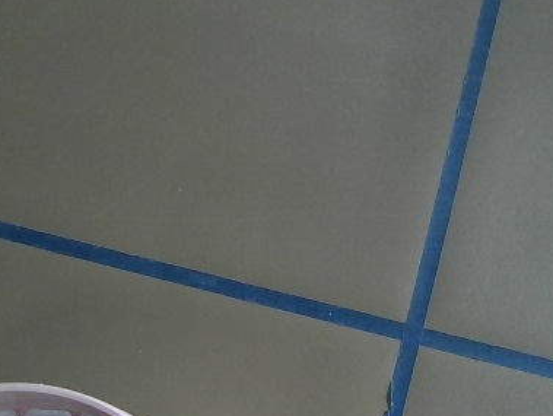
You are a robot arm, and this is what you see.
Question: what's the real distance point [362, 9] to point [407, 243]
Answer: 145 mm

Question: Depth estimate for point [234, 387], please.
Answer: 379 mm

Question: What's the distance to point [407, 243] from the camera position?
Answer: 385 mm

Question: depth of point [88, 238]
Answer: 408 mm

